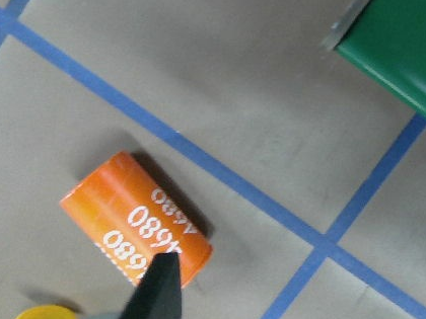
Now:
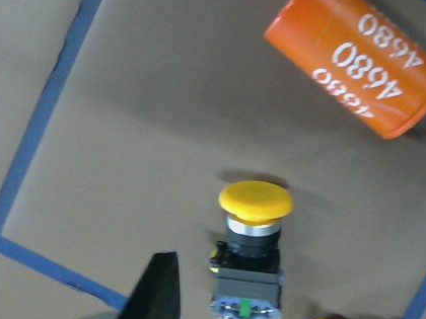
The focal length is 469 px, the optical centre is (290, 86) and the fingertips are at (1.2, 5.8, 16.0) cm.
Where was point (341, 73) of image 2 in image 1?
[110, 252]
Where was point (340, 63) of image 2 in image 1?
[109, 244]
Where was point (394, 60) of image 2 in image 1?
[154, 249]
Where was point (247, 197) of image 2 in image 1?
out of view
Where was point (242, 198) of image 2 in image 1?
out of view
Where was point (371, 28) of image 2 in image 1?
[140, 220]
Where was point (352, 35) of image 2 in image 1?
[120, 226]
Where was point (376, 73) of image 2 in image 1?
[137, 258]
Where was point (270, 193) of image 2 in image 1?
out of view
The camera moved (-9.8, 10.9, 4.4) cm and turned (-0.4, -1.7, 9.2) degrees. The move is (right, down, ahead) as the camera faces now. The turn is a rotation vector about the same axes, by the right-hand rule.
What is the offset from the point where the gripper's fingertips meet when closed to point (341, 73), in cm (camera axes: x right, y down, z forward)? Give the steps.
Match in image 1: (110, 252)
Lens distortion: small
Corrected for the turn = (110, 252) rotated by (0.4, 1.7, -9.2) degrees = (154, 272)
Shift in y = 272 - 73 = 199 px
Pixels from centre = 272 - 86 = 186 px
Depth = (focal length * move down - pixels from centre * move ahead) / shift = (469 * 10.9 - 186 * 4.4) / 199 = (5112.1 - 818.4) / 199 = 4293.7 / 199 = 21.6 cm
Right of the camera = (x - centre x) * depth / focal length = (341 - 290) * 21.6 / 469 = 2.3 cm
Down from the camera = (y - centre y) * depth / focal length = (73 - 86) * 21.6 / 469 = -0.6 cm
From the fingertips = (right, down, depth) - fingertips = (2.3, -0.6, 21.6) - (1.2, 5.8, 16.0) = (1.1, -6.4, 5.6) cm
Between the fingers? no
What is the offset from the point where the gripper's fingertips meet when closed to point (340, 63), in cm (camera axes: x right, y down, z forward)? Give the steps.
Match in image 1: (109, 244)
Lens distortion: small
Corrected for the turn = (109, 244) rotated by (0.4, 1.7, -9.2) degrees = (152, 264)
Shift in y = 264 - 63 = 201 px
Pixels from centre = 264 - 86 = 178 px
Depth = (focal length * move down - pixels from centre * move ahead) / shift = (469 * 10.9 - 178 * 4.4) / 201 = (5112.1 - 783.2) / 201 = 4328.9 / 201 = 21.5 cm
Right of the camera = (x - centre x) * depth / focal length = (340 - 290) * 21.5 / 469 = 2.3 cm
Down from the camera = (y - centre y) * depth / focal length = (63 - 86) * 21.5 / 469 = -1.1 cm
From the fingertips = (right, down, depth) - fingertips = (2.3, -1.1, 21.5) - (1.2, 5.8, 16.0) = (1.1, -6.9, 5.5) cm
Between the fingers? no
